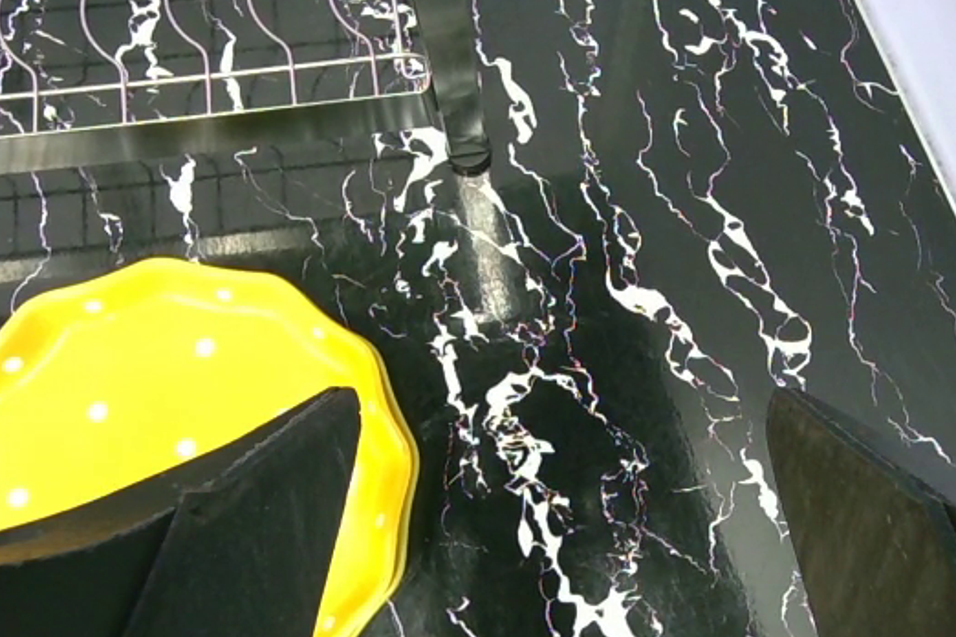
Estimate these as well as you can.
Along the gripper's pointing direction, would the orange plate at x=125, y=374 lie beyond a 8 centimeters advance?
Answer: yes
